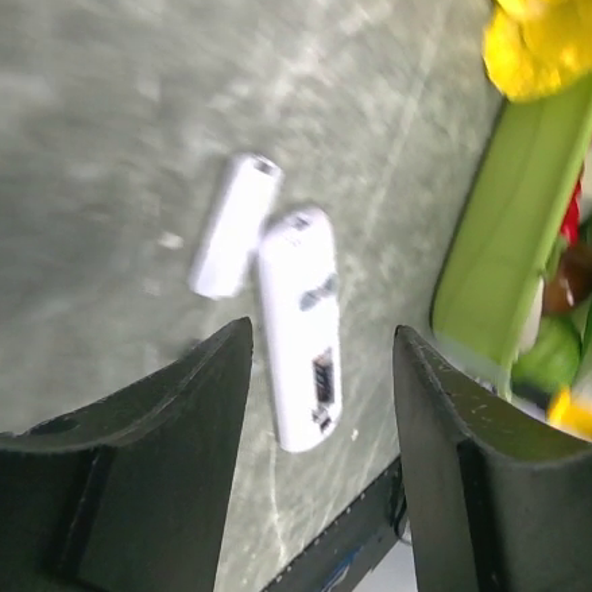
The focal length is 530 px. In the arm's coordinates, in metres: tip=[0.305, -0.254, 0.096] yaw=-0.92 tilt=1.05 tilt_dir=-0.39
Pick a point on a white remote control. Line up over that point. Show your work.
White remote control: pixel (298, 278)
Going straight down, the gripper lands at: (139, 265)
Offset right in the image ≈ 0.072 m
Offset up in the image ≈ -0.028 m
Image right, in the arm's axes = (cos(yaw), sin(yaw)) = (cos(-0.92), sin(-0.92)) = (0.606, -0.796)
Image up, in the arm's axes = (-sin(yaw), cos(yaw)) = (0.796, 0.606)
Move = offset right × image right + offset up × image up = 0.072 × (0.606, -0.796) + (-0.028) × (0.796, 0.606) = (0.021, -0.074) m
New position = tip + move = (0.305, -0.254) + (0.021, -0.074) = (0.326, -0.328) m
Length of the move = √(0.021² + (-0.074)²) = 0.077 m
Lined up to begin with (within 0.02 m)? 0.077 ≥ 0.02, so no
